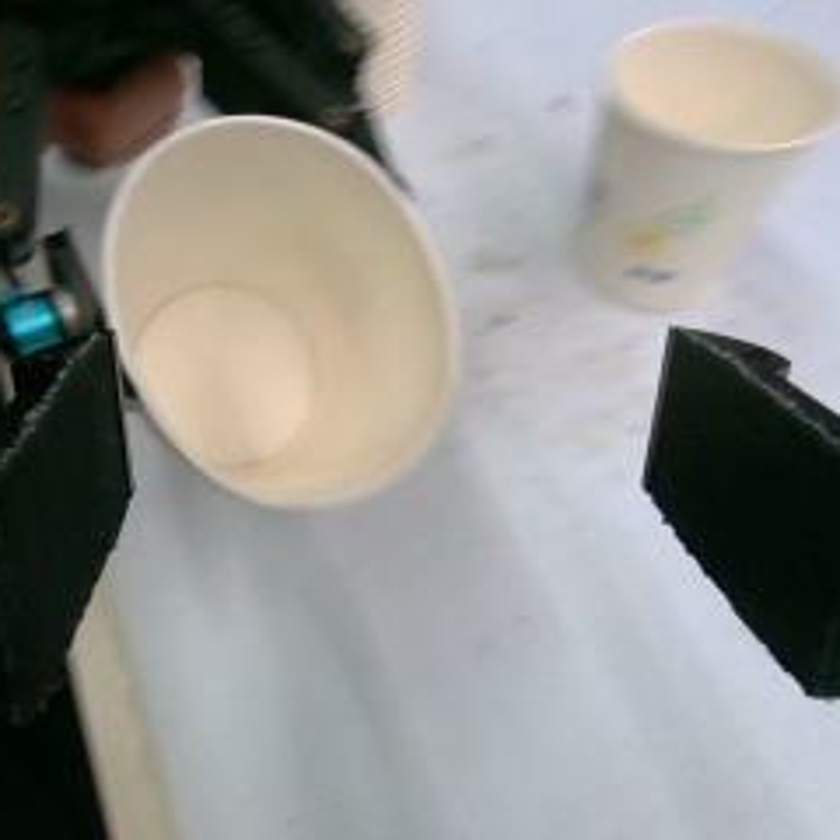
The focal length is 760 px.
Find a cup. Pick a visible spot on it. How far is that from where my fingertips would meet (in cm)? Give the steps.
Where the fingertips would meet: pixel (388, 463), depth ~ 11.2 cm
Cup: pixel (722, 96), depth ~ 26.7 cm
Forward = object depth - fingertip depth = 26.7 - 11.2 = 15.5 cm
Right of the fingertips ~ 13.0 cm
Down from the fingertips ~ -12.0 cm
Straight-line distance = sqrt(forward**2 + right**2 + down**2) = sqrt(15.5**2 + 13.0**2 + (-12.0)**2) = 23.5 cm
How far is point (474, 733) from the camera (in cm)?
20.7
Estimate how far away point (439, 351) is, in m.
0.18
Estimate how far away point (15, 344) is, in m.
0.16
